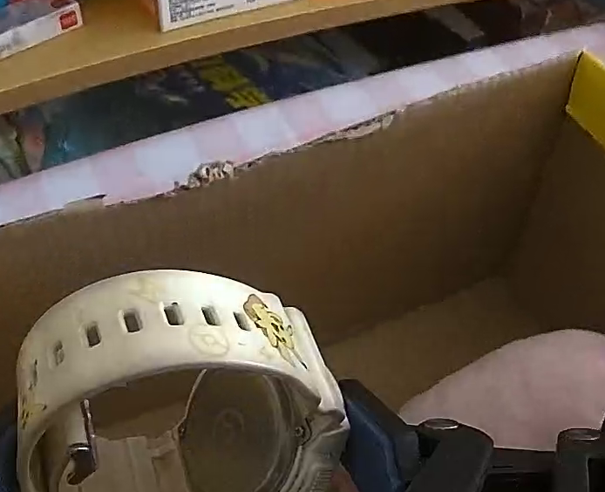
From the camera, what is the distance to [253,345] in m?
0.107

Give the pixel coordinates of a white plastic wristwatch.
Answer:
(179, 412)

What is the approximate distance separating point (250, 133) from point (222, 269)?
6.47 inches

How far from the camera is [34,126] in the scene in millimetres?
378

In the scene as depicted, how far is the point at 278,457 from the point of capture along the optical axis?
5.10 inches

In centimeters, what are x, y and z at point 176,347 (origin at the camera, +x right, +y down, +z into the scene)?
(-1.9, 1.6, 9.8)

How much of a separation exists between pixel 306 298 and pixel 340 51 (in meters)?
0.355

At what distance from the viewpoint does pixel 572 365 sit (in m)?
0.172

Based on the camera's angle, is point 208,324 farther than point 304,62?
No

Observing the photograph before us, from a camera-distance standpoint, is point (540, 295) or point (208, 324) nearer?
point (208, 324)

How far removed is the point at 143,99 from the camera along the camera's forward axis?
0.424m

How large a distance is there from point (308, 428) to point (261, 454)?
18 mm

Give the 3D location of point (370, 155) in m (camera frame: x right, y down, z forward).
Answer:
(0.019, -0.025, 0.180)

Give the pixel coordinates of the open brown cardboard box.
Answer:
[414,246]

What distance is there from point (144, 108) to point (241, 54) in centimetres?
10.5

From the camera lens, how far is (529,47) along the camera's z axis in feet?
1.342

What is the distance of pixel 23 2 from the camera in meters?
0.322

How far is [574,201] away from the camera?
222 millimetres

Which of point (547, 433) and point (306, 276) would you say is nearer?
point (547, 433)
